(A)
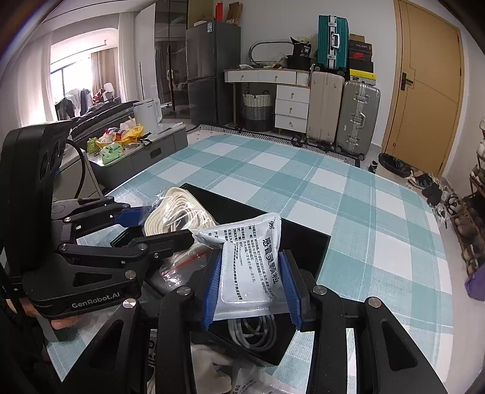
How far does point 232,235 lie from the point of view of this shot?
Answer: 12.7 cm
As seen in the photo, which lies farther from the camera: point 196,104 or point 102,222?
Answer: point 196,104
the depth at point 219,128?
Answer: 212.7 cm
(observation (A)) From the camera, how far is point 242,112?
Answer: 207.0 cm
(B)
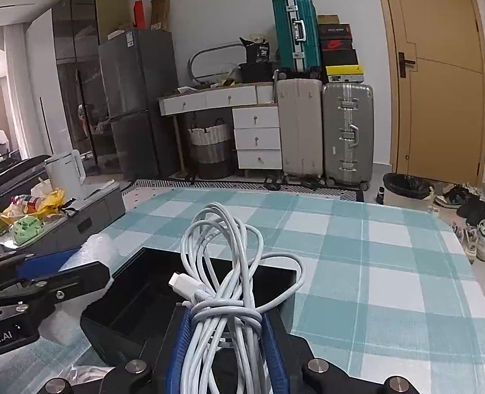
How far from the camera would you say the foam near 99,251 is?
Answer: 18.0 cm
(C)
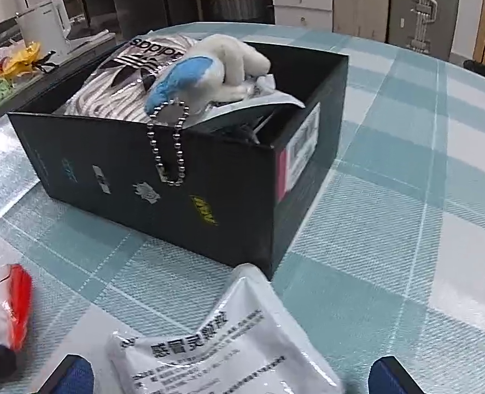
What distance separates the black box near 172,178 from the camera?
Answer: 13.9 cm
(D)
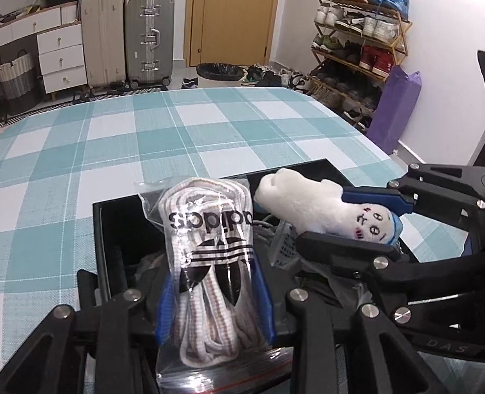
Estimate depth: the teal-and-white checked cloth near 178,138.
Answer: 31.2 cm
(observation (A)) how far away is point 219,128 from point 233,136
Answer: 168.2 cm
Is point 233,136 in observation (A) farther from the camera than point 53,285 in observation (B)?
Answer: yes
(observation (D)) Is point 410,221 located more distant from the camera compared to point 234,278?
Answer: yes
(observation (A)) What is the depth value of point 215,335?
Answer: 8.9 cm
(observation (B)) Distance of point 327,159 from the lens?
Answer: 183.2 cm
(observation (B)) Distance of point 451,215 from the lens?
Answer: 132.5 cm
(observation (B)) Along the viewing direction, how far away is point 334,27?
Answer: 160.2 cm
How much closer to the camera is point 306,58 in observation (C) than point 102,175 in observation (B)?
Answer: 262.4 cm
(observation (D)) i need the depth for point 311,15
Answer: 161.7 cm
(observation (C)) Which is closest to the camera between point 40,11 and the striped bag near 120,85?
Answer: the striped bag near 120,85
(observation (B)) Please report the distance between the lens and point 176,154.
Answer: 242.5 cm
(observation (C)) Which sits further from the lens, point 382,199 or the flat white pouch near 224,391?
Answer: point 382,199
